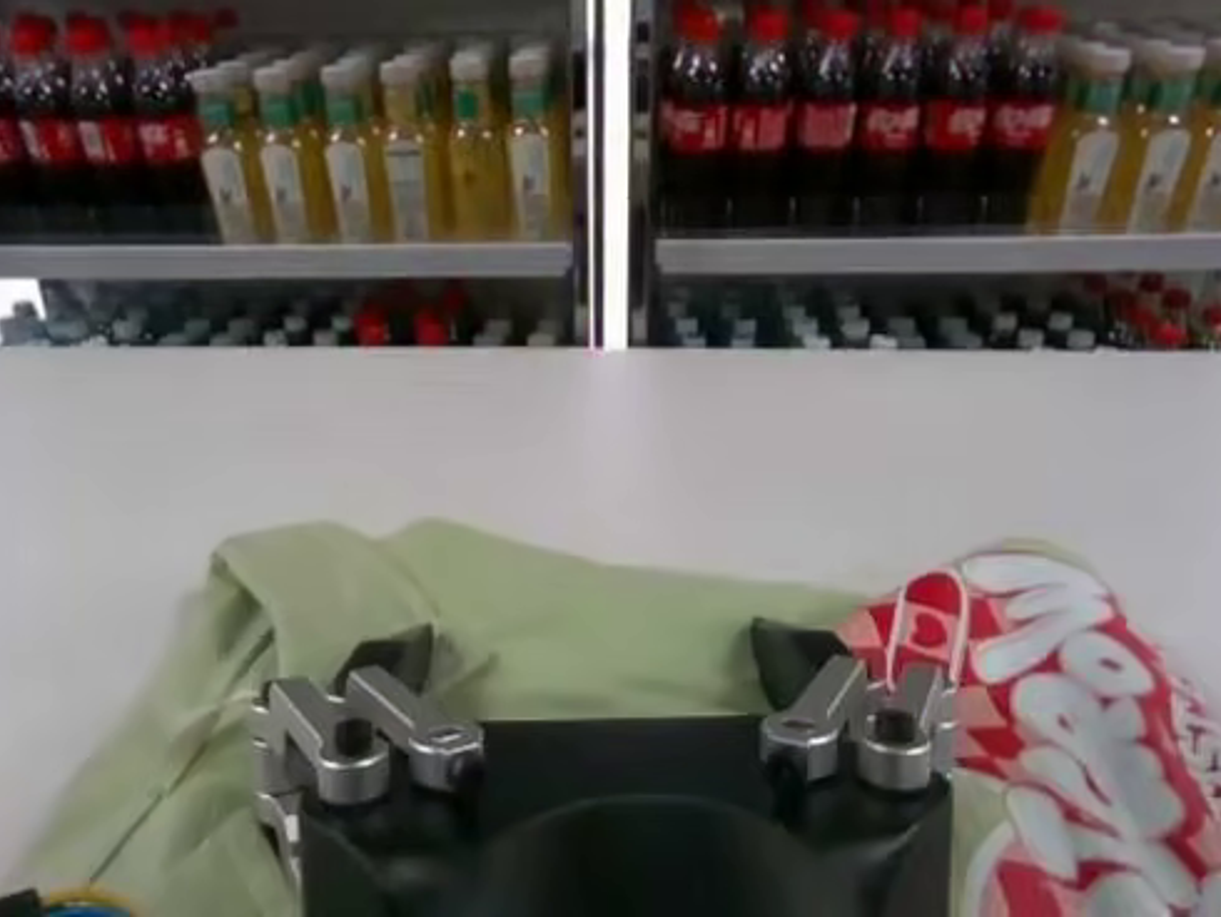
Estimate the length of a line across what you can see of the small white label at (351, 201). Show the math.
Physical size ≈ 11.2 cm
Edge pixels: (342, 142), (358, 240)
Size in pixels = √((358 − 342)² + (240 − 142)²) = 99 px
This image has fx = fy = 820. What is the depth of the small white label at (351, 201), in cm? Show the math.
Depth = focal length × physical size / size in pixels = 820 × 11.2 / 99 = 92.8 cm
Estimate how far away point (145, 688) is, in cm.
23.5
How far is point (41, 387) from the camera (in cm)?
42.8
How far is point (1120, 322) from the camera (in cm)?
105.7
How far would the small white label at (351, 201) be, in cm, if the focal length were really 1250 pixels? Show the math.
Depth = focal length × physical size / size in pixels = 1250 × 11.2 / 99 = 141.4 cm
